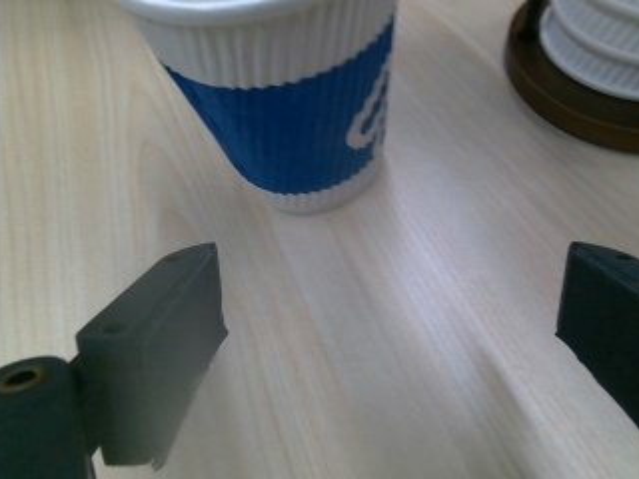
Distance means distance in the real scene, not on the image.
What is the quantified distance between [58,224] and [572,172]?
20.5 cm

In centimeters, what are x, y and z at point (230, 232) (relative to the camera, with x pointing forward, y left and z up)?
(16.9, 3.4, 0.3)

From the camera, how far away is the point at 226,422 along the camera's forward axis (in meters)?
0.135

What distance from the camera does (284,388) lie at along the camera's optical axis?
0.448 ft

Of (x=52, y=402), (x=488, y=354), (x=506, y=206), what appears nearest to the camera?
(x=52, y=402)

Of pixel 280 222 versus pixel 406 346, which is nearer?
pixel 406 346

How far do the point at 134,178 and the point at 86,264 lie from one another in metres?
0.041

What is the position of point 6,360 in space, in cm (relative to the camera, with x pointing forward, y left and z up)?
(15.9, 10.9, -4.2)

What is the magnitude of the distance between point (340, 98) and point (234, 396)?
95 mm

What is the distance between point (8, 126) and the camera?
0.223 m

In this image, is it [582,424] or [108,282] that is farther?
[108,282]

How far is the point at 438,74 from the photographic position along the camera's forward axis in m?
0.194

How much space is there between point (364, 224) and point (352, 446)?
7.5cm

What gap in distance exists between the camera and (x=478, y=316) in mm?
137

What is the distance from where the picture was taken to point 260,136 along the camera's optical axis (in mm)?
124

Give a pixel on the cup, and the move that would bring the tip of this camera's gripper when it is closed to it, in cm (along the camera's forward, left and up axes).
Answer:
[272, 98], offset (-0.2, 2.9, 4.2)

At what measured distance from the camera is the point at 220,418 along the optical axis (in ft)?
0.445

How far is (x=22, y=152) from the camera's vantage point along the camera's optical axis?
21.2cm
